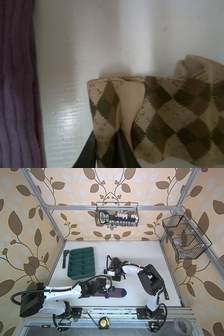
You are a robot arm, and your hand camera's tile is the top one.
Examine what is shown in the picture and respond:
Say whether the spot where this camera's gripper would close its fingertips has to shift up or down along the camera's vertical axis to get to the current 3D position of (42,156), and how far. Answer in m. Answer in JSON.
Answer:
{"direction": "down", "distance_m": 0.031}

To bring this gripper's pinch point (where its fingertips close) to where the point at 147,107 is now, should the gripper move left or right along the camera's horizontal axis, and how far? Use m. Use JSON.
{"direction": "right", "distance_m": 0.042}

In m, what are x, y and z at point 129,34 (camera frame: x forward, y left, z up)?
(0.095, -0.017, 0.046)

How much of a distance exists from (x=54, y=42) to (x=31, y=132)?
93 mm

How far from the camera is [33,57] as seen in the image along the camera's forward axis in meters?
0.093

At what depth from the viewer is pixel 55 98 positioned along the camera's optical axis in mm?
100

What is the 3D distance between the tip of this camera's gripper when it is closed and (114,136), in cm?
1.9

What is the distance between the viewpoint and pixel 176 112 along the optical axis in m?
0.096

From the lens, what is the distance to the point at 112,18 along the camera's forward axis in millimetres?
93

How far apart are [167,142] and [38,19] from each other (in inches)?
6.93

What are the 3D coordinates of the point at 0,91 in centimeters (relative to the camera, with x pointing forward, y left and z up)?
(8.9, 11.3, -0.7)

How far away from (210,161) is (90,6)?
0.183 m

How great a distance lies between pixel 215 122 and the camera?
9.8 cm

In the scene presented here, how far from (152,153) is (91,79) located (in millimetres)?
90

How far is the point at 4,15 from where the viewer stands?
82 millimetres

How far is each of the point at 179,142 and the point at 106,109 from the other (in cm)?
8.2

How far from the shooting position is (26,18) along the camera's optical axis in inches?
3.36

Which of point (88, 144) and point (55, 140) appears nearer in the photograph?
point (88, 144)

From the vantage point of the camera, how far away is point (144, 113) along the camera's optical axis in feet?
0.310

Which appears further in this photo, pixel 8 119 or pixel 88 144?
pixel 8 119

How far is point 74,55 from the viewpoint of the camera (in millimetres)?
96

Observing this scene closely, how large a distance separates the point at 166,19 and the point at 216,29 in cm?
5.0

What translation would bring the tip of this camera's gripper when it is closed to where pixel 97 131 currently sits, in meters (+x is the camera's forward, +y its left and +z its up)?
(-0.020, 0.004, 0.013)

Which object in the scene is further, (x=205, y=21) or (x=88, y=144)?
(x=205, y=21)

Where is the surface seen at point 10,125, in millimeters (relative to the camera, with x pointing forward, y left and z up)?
(93, 107, -41)
